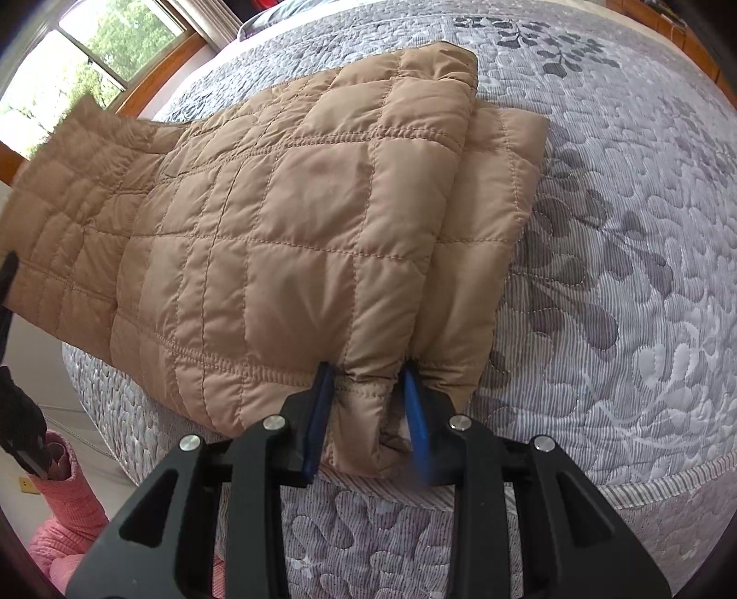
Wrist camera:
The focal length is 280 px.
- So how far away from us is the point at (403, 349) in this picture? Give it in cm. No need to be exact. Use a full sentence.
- The range from the camera to the point at (403, 349) is 11 centimeters.
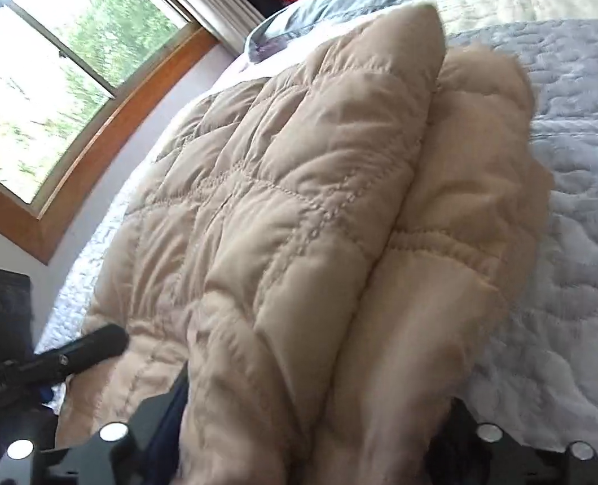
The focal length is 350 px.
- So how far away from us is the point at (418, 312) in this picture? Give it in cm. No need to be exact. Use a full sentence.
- The range from the camera to the point at (418, 312) is 7 centimeters.
